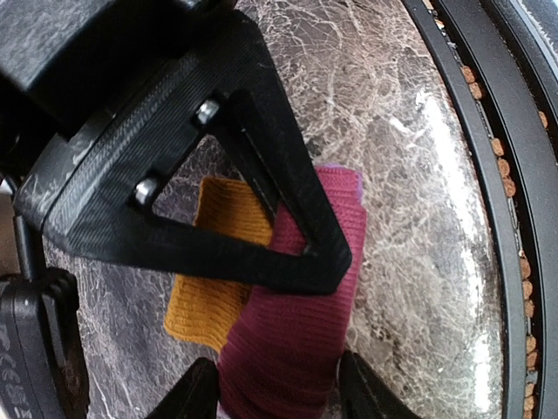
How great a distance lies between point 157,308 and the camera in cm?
14.8

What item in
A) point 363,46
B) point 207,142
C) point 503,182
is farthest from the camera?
point 207,142

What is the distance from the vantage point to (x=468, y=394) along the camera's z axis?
0.289 ft

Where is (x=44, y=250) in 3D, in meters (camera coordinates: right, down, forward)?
(-0.194, 0.034, 0.204)

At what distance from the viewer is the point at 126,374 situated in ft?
0.502

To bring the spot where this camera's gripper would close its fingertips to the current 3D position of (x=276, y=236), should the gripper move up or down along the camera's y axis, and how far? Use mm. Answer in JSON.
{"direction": "up", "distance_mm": 44}

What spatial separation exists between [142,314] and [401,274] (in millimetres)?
135

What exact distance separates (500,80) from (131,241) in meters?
0.149

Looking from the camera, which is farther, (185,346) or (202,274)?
(185,346)

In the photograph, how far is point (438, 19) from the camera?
0.111 meters

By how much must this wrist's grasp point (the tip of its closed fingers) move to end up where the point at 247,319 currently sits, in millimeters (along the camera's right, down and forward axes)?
(-10, -15, 6)

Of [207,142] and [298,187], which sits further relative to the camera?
[207,142]

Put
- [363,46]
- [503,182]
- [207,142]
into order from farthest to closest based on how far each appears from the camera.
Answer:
1. [207,142]
2. [363,46]
3. [503,182]

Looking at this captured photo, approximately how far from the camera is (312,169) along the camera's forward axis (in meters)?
0.081

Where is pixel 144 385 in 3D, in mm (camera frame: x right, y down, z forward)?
(-76, 104, 147)

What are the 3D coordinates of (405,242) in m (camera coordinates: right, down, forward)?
(0.052, 0.012, 0.108)

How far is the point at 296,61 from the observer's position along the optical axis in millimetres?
134

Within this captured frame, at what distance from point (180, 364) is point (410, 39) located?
0.648 feet

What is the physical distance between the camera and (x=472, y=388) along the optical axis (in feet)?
0.288

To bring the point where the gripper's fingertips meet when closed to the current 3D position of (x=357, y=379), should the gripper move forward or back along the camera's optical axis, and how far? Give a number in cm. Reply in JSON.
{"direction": "back", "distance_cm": 2.1}

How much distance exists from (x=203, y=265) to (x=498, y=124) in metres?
0.126

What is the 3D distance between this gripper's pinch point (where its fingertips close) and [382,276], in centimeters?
5.2

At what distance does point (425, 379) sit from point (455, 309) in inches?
1.22

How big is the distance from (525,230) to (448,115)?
2.24 inches

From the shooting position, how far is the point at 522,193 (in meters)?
0.091

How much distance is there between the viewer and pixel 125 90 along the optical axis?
0.165 ft

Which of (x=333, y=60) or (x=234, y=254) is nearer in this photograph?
(x=234, y=254)
